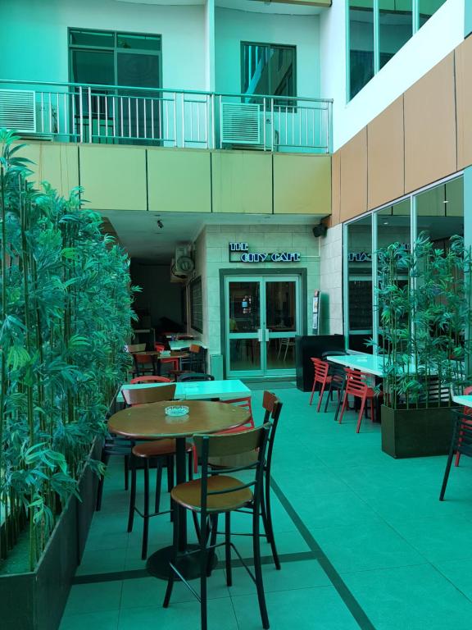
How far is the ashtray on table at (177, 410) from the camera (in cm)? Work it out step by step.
Opposite edges: (164, 411), (189, 411)
Real size ≈ 15.8 cm
Size in pixels = 189 − 164 = 25 px
Focal length ≈ 470 px
Depth = focal length × real size / size in pixels = 470 × 15.8 / 25 = 297.0 cm
